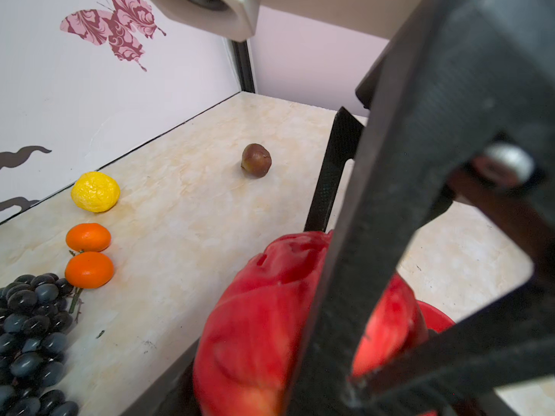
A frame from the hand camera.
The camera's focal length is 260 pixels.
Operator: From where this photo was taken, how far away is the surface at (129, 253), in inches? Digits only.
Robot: 14.8
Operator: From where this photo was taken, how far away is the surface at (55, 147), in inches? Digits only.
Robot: 20.3
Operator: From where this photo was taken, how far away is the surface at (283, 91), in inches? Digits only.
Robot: 29.9
